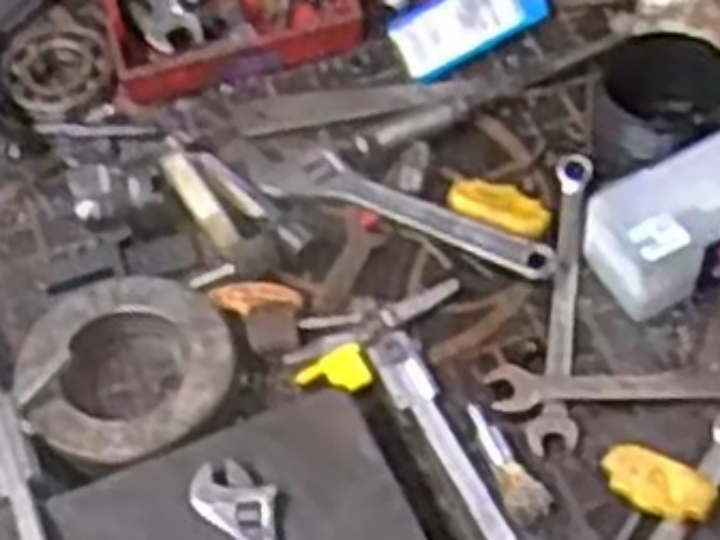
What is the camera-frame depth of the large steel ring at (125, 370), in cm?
78.9
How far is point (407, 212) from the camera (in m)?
0.844
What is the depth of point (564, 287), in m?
0.814
